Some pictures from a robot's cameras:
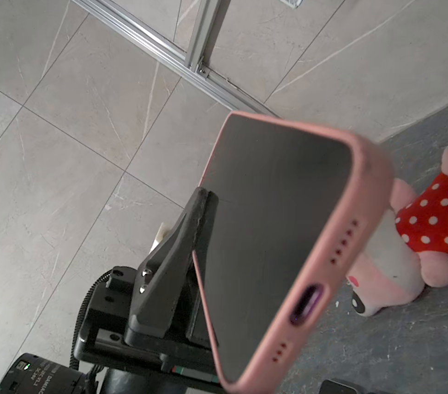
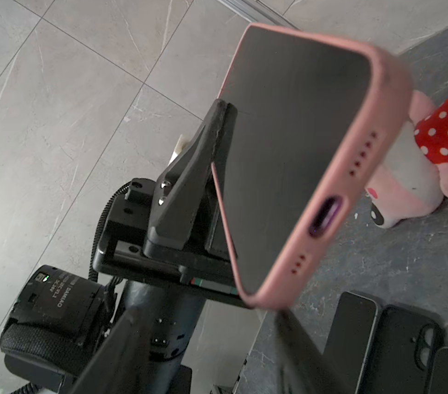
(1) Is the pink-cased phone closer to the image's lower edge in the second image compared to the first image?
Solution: no
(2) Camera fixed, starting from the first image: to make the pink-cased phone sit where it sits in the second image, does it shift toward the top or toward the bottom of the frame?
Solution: toward the top
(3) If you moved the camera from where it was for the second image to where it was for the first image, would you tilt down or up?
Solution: up
